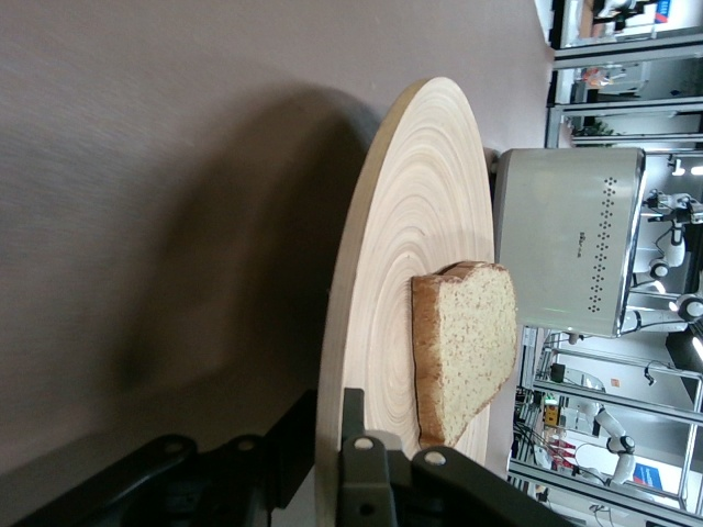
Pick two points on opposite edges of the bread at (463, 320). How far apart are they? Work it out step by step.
True span ≈ 9.8 cm
Edges: (461, 262), (468, 425)
Span in the image = sqrt((468 - 461)^2 + (425 - 262)^2) = 163 px
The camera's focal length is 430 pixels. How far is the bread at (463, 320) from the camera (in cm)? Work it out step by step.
Depth = focal length * true span / span in the image = 430 * 9.8 / 163 = 25.9 cm
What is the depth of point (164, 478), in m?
0.102
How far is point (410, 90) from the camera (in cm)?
17.3
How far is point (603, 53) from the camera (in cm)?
100.1
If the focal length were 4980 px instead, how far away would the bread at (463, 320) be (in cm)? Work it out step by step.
Depth = focal length * true span / span in the image = 4980 * 9.8 / 163 = 299.4 cm
